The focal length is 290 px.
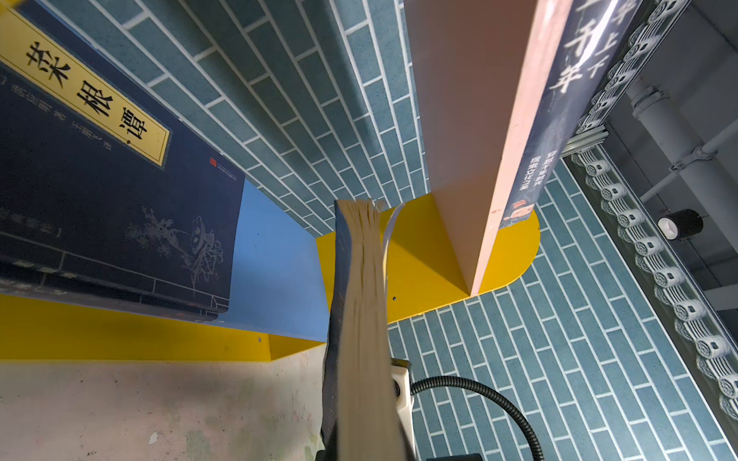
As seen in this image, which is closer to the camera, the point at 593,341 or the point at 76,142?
the point at 76,142

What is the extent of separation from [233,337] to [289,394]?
19.7 cm

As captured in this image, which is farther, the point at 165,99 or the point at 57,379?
the point at 165,99

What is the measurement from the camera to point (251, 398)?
46.9 centimetres

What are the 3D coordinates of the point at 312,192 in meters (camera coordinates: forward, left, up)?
(0.745, 0.146, 0.087)

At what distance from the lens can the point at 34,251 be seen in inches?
5.50

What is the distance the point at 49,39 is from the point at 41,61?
15 mm

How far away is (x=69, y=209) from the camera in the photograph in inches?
6.26

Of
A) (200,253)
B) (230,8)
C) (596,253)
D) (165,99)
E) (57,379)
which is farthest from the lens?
(596,253)

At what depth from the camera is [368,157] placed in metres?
0.686

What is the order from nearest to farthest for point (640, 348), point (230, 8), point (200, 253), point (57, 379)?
1. point (200, 253)
2. point (57, 379)
3. point (230, 8)
4. point (640, 348)

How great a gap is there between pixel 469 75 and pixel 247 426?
0.526 meters

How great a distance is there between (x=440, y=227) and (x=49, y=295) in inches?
19.10

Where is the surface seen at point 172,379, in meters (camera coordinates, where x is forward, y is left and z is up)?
(0.352, 0.250, -0.178)

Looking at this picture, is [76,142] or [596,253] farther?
[596,253]

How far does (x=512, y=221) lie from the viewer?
0.248 metres

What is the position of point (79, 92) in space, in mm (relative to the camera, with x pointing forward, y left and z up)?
(175, 172, 77)

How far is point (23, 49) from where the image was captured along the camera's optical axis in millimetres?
155

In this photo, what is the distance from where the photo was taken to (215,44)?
15.87 inches

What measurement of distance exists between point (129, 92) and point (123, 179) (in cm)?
6.1

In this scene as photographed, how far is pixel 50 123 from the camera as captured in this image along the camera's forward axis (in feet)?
0.524

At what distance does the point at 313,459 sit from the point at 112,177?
0.676 feet

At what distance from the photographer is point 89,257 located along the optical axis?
16.2cm
